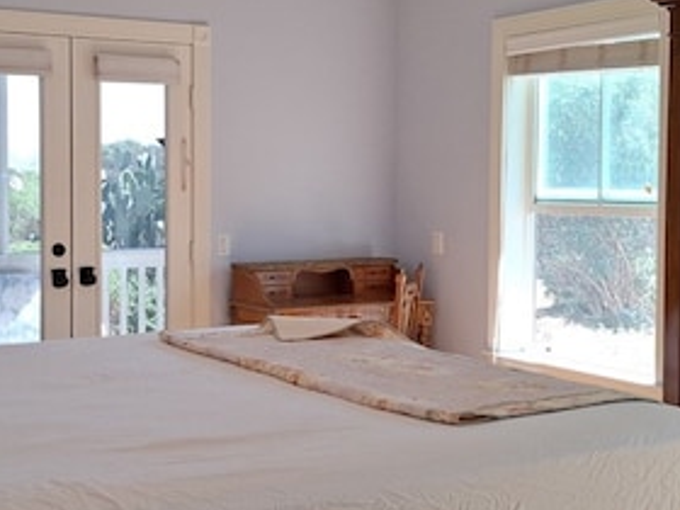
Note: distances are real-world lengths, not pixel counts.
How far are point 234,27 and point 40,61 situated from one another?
1038 mm

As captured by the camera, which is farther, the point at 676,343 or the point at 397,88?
the point at 397,88

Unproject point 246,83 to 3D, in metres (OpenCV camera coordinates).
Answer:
(-0.47, -0.85, 5.33)

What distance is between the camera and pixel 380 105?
577cm

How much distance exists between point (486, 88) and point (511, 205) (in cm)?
57

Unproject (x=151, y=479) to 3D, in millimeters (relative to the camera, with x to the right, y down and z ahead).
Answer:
(-357, 425, 2027)

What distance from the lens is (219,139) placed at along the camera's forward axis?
527 cm

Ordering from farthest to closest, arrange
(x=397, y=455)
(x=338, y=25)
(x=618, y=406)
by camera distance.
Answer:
(x=338, y=25), (x=618, y=406), (x=397, y=455)

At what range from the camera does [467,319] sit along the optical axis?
539cm

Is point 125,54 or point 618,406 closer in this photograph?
point 618,406

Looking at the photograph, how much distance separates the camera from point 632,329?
472 cm

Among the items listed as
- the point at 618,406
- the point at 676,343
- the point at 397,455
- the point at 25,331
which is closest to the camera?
the point at 397,455

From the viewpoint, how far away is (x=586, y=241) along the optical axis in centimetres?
493

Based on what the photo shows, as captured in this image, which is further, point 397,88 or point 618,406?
point 397,88

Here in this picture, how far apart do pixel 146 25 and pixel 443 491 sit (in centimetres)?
334

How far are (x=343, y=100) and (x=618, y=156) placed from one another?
1520 millimetres

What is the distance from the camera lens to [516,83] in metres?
5.12

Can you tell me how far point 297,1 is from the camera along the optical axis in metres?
5.45

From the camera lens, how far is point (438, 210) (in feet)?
18.2

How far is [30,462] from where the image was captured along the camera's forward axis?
2105 mm

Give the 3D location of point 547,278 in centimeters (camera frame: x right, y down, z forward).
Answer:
(95, 10, 513)

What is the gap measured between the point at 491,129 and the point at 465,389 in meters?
2.60

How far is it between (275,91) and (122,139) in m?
0.87
